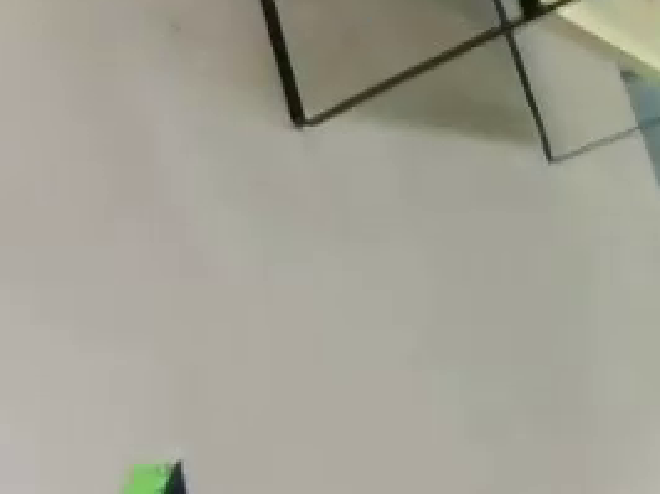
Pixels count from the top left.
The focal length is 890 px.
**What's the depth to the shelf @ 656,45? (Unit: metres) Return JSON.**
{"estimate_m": 0.642}

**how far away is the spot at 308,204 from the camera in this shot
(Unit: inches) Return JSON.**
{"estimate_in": 21.4}

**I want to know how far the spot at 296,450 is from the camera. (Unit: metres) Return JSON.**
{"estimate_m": 0.451}

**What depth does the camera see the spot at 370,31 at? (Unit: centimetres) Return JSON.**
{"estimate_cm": 69.5}

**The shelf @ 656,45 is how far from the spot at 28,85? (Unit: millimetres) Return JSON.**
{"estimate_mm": 467}

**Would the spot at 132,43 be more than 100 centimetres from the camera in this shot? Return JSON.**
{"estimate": false}

